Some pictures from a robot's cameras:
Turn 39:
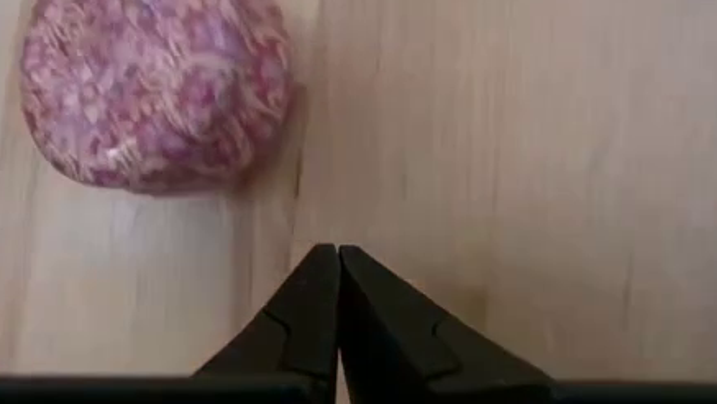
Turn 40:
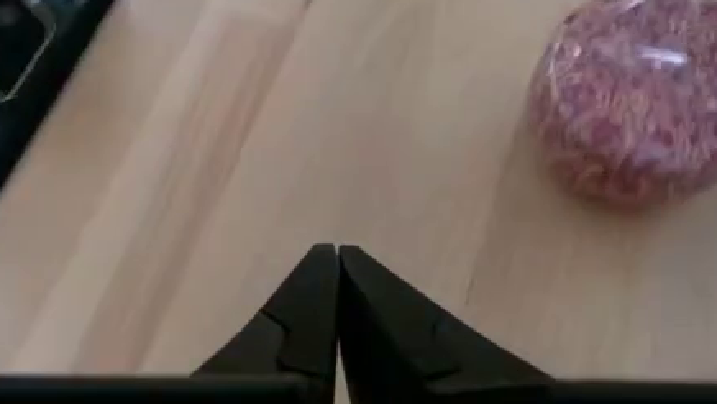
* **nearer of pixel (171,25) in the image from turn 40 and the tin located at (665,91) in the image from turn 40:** the tin located at (665,91) in the image from turn 40
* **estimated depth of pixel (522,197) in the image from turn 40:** 0.190 meters
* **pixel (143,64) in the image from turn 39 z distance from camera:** 0.102 meters
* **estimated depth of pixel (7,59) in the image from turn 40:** 0.196 meters
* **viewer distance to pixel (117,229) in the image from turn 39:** 0.153 meters
